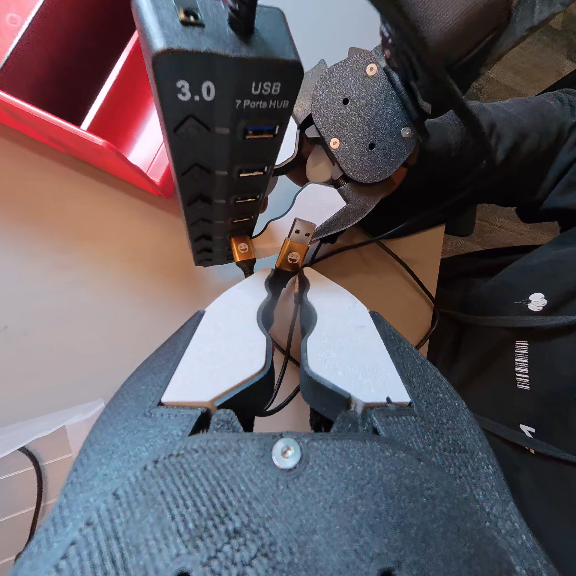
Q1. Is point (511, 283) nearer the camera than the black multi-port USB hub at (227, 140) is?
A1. No

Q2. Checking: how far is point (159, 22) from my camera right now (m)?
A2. About 0.062 metres.

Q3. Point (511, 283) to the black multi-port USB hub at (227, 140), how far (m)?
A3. Estimated: 0.337 metres.

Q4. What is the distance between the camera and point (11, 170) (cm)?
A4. The camera is 22.1 centimetres from point (11, 170).

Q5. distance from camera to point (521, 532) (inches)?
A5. 1.7 inches, roughly.

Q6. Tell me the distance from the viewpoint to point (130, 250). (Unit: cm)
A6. Approximately 24.2 centimetres.

